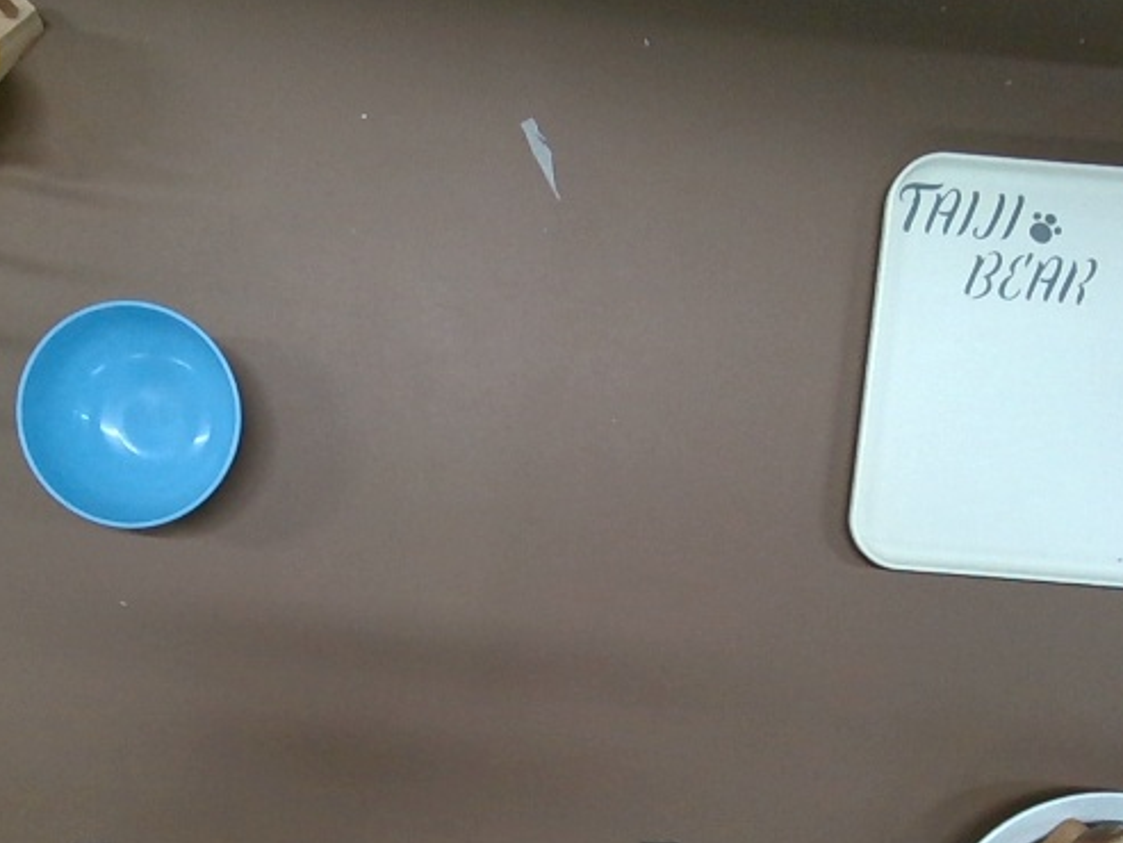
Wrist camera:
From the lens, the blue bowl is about 553 mm away.
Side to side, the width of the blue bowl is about 131 mm.
